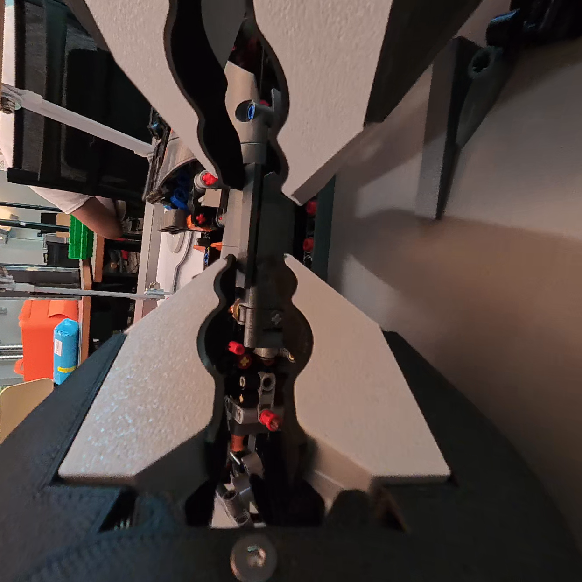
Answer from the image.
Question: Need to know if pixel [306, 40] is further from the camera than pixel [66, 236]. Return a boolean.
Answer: false

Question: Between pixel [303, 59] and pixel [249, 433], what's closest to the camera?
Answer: pixel [303, 59]

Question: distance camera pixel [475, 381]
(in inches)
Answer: 4.3 inches

